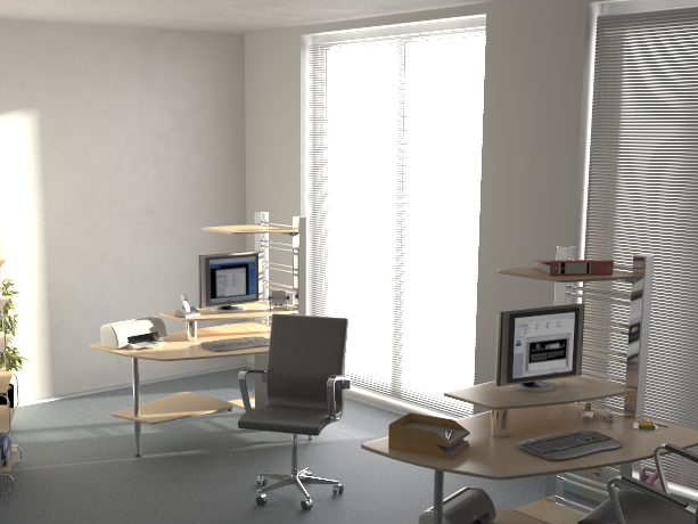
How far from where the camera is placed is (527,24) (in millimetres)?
6619

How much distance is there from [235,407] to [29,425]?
5.22 feet

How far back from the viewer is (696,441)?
15.9ft

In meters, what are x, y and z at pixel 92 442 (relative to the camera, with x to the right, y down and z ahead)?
(-1.81, 1.27, 6.99)

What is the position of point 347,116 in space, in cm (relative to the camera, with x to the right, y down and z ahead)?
(-1, -117, 829)

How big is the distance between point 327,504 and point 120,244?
11.2 feet

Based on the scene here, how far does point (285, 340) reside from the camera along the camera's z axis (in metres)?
6.21

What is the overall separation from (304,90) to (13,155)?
7.93ft

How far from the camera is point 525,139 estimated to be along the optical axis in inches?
264

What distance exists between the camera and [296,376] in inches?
242

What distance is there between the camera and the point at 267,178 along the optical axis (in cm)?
889

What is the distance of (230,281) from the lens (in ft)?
23.5

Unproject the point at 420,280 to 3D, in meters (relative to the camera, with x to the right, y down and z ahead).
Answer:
(0.55, 0.15, 7.80)

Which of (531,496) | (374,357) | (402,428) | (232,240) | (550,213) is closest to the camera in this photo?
(402,428)

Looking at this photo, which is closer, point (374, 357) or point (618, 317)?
point (618, 317)

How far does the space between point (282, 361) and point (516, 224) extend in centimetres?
185

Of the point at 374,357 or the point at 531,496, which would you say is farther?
the point at 374,357

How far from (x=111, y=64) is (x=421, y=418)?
4671 millimetres

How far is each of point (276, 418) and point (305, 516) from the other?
585 mm

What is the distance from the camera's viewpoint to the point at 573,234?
21.2ft

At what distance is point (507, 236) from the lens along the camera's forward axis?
6.87 m

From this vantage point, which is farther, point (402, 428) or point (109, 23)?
point (109, 23)

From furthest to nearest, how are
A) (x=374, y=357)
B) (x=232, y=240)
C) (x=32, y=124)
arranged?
(x=232, y=240) > (x=374, y=357) > (x=32, y=124)
